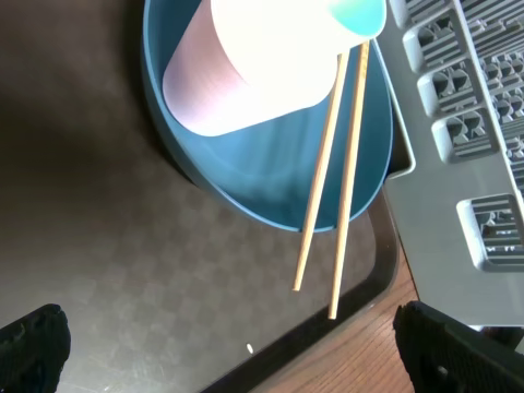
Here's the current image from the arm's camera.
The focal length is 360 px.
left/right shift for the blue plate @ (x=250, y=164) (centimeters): right: 1.5
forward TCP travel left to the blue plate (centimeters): 16.6
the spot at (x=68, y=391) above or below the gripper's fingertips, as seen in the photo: below
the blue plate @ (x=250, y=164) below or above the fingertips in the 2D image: above
